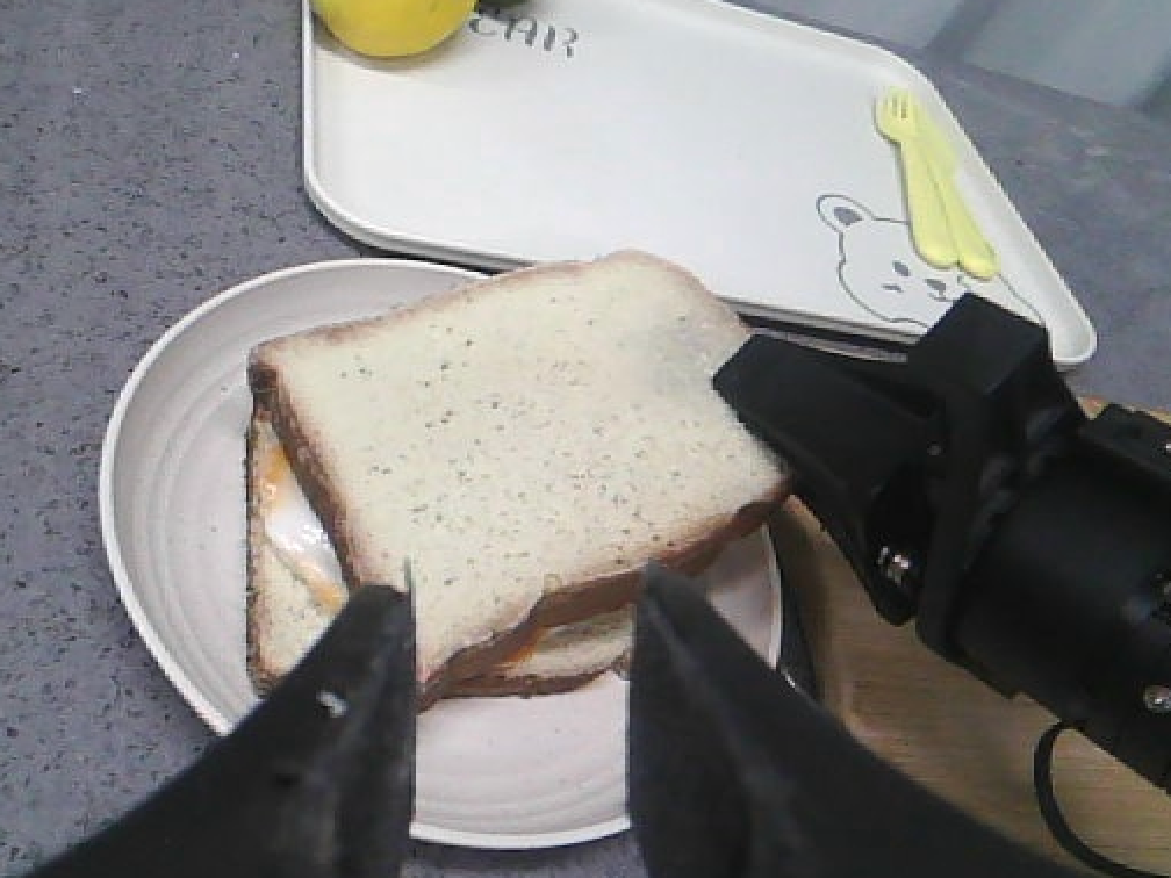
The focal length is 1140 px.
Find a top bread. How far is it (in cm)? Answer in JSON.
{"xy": [509, 440], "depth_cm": 30.3}
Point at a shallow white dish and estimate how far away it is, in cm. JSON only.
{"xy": [514, 774], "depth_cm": 29.7}
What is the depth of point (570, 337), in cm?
32.7
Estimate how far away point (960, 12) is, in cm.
76.9
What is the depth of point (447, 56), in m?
0.528
